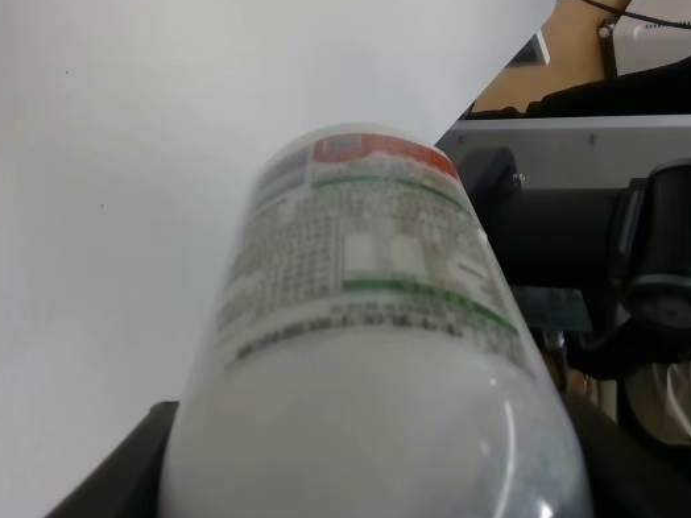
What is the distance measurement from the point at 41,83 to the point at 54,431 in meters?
0.145

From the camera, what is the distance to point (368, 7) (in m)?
0.504

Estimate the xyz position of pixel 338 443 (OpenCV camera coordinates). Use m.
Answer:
(-0.001, 0.019, 0.083)

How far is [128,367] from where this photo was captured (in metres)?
0.374

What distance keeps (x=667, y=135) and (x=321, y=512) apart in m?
0.771

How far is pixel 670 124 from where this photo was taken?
765mm

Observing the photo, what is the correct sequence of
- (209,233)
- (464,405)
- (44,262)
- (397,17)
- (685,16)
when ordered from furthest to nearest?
1. (685,16)
2. (397,17)
3. (209,233)
4. (44,262)
5. (464,405)

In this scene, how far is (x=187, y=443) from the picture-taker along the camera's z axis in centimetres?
9.1

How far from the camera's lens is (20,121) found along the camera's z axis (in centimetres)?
31.6

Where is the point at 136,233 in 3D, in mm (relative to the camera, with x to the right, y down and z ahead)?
(-96, -11, 369)

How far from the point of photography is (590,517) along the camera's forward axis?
0.084 meters

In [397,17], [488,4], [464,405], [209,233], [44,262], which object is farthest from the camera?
[488,4]

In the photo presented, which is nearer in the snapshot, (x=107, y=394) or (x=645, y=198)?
(x=107, y=394)

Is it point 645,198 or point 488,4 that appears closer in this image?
point 645,198

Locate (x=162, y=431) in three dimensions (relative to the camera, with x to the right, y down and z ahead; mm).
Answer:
(-22, 21, 99)

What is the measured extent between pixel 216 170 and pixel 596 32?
2399 millimetres

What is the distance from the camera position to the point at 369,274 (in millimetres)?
101

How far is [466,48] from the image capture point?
61.6cm

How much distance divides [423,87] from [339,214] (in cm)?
47.0

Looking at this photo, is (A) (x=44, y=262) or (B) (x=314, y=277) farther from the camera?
(A) (x=44, y=262)

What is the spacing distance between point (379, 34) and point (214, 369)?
17.68 inches

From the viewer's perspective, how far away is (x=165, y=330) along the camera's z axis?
39.0 centimetres

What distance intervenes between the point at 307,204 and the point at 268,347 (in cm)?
3.6
